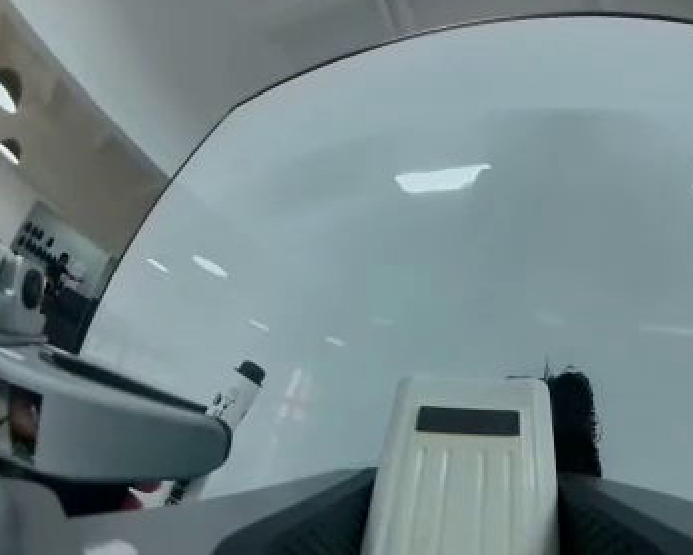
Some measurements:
Report the depth value at pixel column 591, row 208. Roughly is fine.
14 cm
Report the depth value at pixel column 434, row 226. Roughly is fine.
20 cm
Report the depth value at pixel column 268, row 169. Roughly is fine.
43 cm
Report the depth value at pixel column 657, row 342. Roughly is fine.
8 cm
Report the depth value at pixel column 573, row 268. Roughly is fine.
13 cm
Report the depth value at pixel column 446, row 447. Roughly is fine.
8 cm
How far from the camera would you say pixel column 617, row 443 is? Roughly is fine.
8 cm
